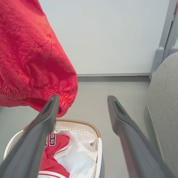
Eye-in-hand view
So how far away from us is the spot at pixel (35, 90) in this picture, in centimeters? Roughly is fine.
approx. 14cm
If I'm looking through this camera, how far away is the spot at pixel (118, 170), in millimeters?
approx. 449mm
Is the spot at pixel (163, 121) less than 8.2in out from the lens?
no
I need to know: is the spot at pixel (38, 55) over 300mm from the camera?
no
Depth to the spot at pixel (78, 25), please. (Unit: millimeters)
approx. 621mm
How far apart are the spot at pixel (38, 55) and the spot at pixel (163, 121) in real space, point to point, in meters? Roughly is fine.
approx. 0.39m
